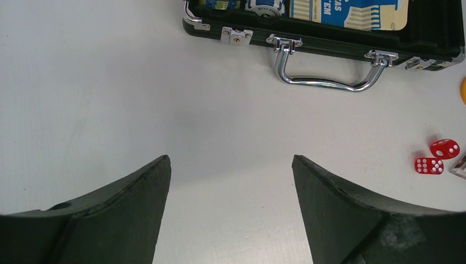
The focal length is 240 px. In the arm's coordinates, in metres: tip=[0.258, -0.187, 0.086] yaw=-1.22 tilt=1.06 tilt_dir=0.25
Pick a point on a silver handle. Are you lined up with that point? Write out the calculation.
Silver handle: at (382, 58)
Where the gripper would land if lowered straight down: (218, 165)
Gap right in the image ≈ 0.162 m
Gap up in the image ≈ 0.106 m
Image right, in the arm's axes = (cos(yaw), sin(yaw)) = (cos(-1.22), sin(-1.22)) = (0.344, -0.939)
Image up, in the arm's axes = (-sin(yaw), cos(yaw)) = (0.939, 0.344)
Move = gap right × image right + gap up × image up = 0.162 × (0.344, -0.939) + 0.106 × (0.939, 0.344) = (0.155, -0.116) m
Target = tip + move = (0.258, -0.187) + (0.155, -0.116) = (0.413, -0.303) m
Distance to move = √(0.155² + (-0.116)²) = 0.194 m
Lined up (within 0.02 m)? 0.194 ≥ 0.02, so no
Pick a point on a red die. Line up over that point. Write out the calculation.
Red die: at (444, 148)
Where the gripper would land if lowered straight down: (218, 165)
Gap right in the image ≈ 0.245 m
Gap up in the image ≈ 0.018 m
Image right, in the arm's axes = (cos(yaw), sin(yaw)) = (cos(-1.22), sin(-1.22)) = (0.344, -0.939)
Image up, in the arm's axes = (-sin(yaw), cos(yaw)) = (0.939, 0.344)
Move = gap right × image right + gap up × image up = 0.245 × (0.344, -0.939) + 0.018 × (0.939, 0.344) = (0.101, -0.224) m
Target = tip + move = (0.258, -0.187) + (0.101, -0.224) = (0.359, -0.411) m
Distance to move = √(0.101² + (-0.224)²) = 0.246 m
Lined up already (within 0.02 m)? 0.246 ≥ 0.02, so no
